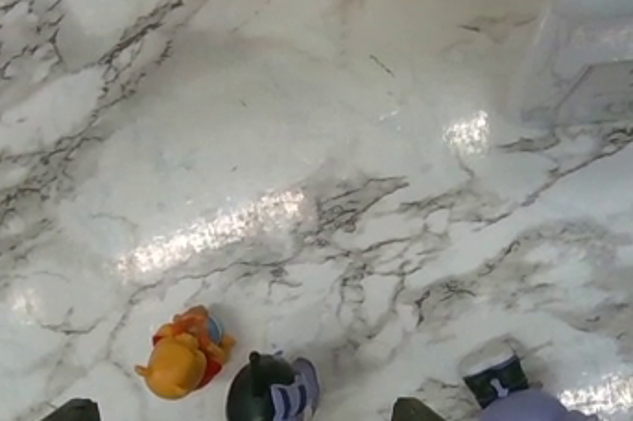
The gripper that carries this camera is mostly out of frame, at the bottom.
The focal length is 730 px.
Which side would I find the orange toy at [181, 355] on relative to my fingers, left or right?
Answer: Left.
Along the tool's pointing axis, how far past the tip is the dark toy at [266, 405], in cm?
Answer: About 7.1 cm.
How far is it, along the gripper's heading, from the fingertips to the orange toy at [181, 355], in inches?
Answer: About 3.8 in.
